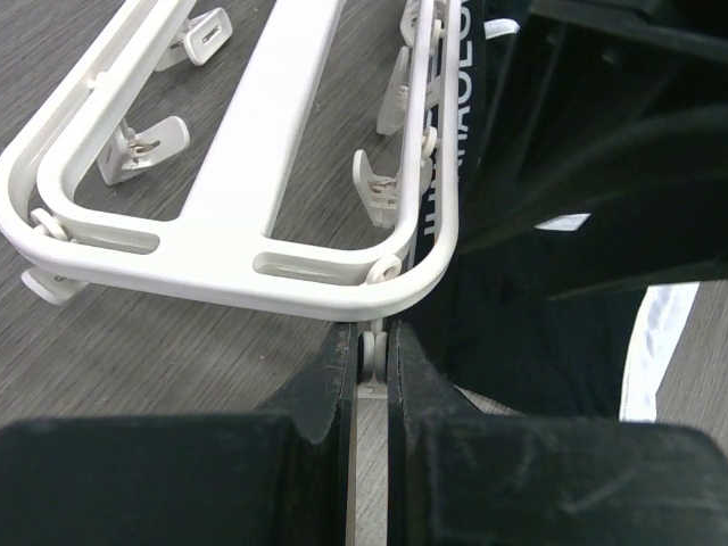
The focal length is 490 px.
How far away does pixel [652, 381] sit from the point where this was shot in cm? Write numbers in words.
Twenty-six centimetres
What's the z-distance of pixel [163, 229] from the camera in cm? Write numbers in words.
Thirteen centimetres
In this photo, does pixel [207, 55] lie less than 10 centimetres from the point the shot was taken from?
No
